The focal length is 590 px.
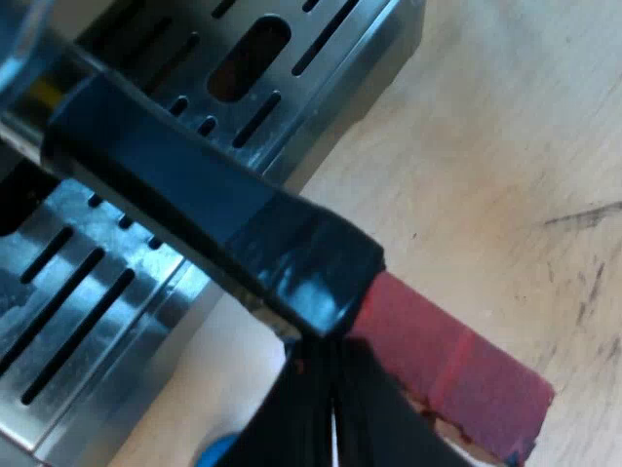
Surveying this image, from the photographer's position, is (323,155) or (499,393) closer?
(499,393)

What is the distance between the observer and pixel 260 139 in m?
0.28

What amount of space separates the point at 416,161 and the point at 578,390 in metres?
0.16

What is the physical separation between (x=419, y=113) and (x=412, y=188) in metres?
0.05

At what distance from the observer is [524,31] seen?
1.294 ft

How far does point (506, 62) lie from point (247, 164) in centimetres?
20.6

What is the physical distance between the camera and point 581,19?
405 millimetres

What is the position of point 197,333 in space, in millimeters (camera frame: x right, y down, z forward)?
(-58, 52, 304)

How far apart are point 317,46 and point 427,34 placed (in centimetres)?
11.4

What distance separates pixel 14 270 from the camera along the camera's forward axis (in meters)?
0.24

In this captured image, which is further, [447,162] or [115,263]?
[447,162]

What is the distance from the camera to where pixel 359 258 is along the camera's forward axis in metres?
0.12

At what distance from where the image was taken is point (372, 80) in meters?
0.33

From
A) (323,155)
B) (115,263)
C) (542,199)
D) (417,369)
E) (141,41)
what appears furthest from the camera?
(542,199)

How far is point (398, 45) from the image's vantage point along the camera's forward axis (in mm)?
332

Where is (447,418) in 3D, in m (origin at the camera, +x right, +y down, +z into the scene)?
(0.027, 0.036, 0.115)

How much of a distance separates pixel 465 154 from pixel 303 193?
0.341 feet

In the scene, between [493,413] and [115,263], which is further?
[115,263]

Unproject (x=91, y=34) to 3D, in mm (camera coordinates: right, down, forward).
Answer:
(-101, -91, 278)

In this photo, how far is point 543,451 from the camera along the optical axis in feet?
1.04

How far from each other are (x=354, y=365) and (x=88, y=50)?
0.763 ft

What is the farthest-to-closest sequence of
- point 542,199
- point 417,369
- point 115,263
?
point 542,199, point 115,263, point 417,369

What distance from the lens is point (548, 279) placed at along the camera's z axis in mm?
345
